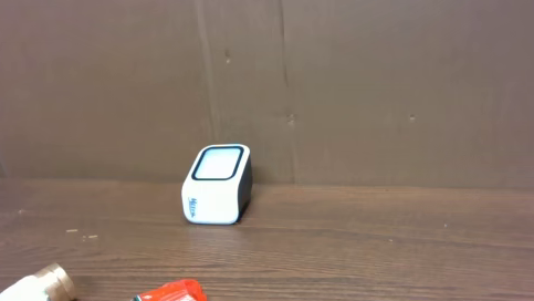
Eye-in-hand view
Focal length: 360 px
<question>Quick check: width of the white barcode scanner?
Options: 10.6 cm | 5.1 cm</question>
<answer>10.6 cm</answer>
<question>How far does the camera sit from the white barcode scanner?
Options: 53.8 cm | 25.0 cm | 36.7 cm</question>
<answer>53.8 cm</answer>
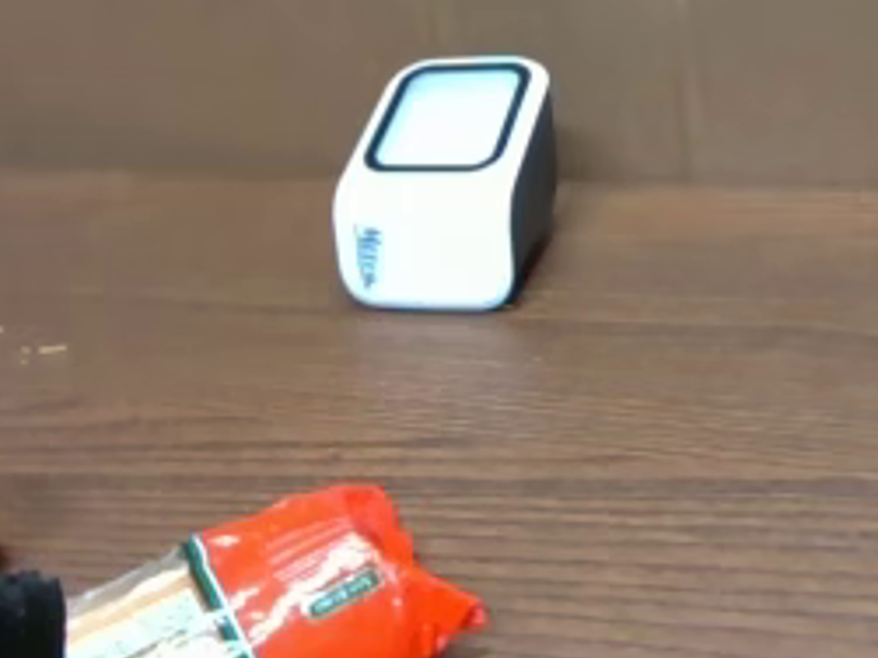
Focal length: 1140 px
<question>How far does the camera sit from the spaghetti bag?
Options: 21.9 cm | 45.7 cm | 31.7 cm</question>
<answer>31.7 cm</answer>
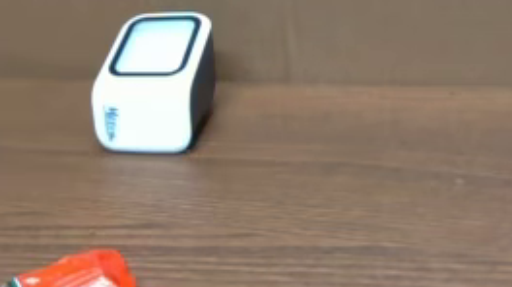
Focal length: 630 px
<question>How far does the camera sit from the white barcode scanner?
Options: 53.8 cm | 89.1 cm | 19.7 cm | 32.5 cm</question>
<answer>53.8 cm</answer>
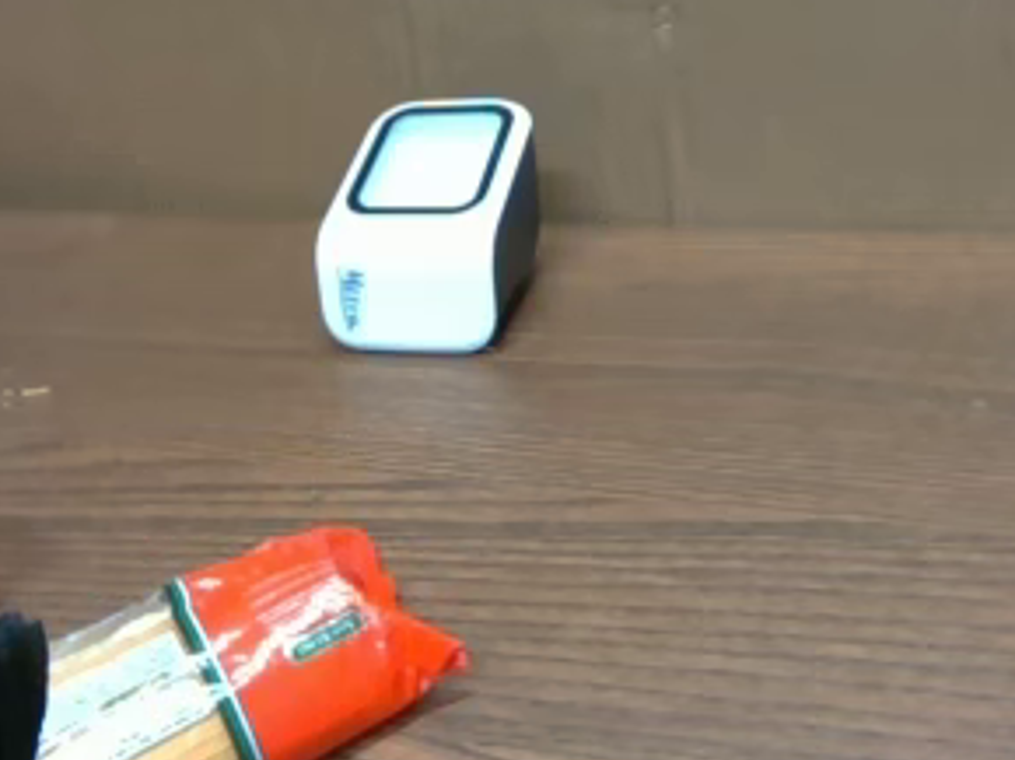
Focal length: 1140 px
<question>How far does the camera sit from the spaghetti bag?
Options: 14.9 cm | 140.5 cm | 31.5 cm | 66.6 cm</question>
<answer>31.5 cm</answer>
